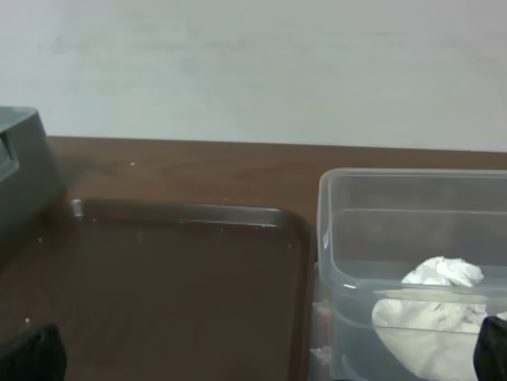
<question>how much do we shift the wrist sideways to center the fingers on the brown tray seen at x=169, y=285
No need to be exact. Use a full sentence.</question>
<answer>The side offset from the fingertips to the brown tray works out to 8 centimeters left.</answer>
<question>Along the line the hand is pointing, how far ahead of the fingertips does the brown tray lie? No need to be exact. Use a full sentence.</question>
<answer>The remaining forward travel before the fingers are even with the brown tray is 22 centimeters.</answer>
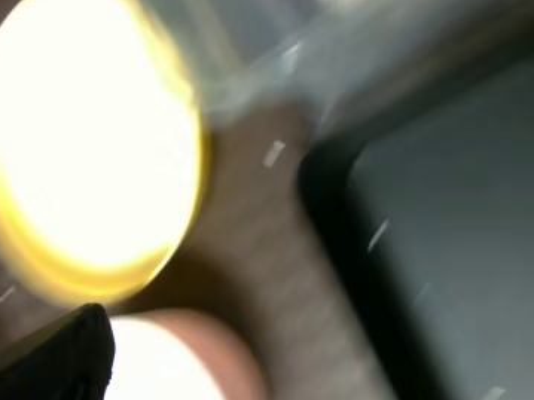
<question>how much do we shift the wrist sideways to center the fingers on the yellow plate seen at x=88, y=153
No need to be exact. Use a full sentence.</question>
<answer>The side offset from the fingertips to the yellow plate works out to 16 centimeters left.</answer>
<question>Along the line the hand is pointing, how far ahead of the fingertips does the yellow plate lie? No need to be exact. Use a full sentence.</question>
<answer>The remaining forward travel before the fingers are even with the yellow plate is 20 centimeters.</answer>
